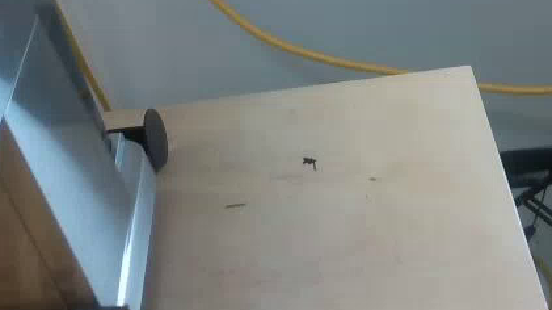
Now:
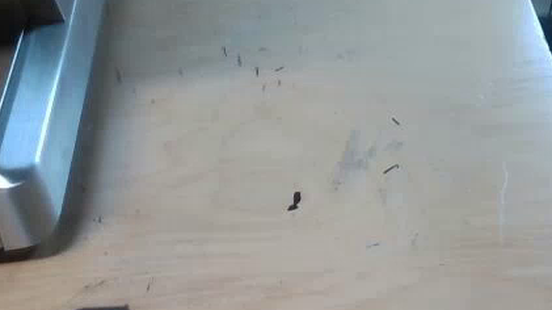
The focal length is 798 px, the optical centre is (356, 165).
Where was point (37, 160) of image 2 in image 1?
out of view
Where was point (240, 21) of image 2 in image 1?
[269, 295]
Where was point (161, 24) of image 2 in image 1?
[197, 297]
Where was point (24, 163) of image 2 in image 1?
out of view
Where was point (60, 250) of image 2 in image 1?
out of view
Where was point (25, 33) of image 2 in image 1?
out of view
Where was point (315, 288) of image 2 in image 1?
out of view
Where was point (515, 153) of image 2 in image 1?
out of view
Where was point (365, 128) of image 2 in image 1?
out of view
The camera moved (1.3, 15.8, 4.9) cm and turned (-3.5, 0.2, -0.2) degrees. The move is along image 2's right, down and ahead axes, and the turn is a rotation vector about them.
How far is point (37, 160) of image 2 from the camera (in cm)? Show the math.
Match in image 1: out of view, so can't triangulate
Depth by eye ≈ 40.1 cm
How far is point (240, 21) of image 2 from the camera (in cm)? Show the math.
Match in image 1: (269, 295)
Lens distortion: small
Without the rotation = (269, 295) rotated by (3.5, -0.2, 0.2) degrees = (267, 245)
Disparity in y = 245 - 21 = 224 px
Pixels from centre = 245 - 165 = 80 px
Depth = (focal length · move down - pixels from centre · move ahead) / disparity = (798 · 15.8 - 80 · 4.9) / 224 = (12608.4 - 392) / 224 = 12216.4 / 224 = 54.5 cm
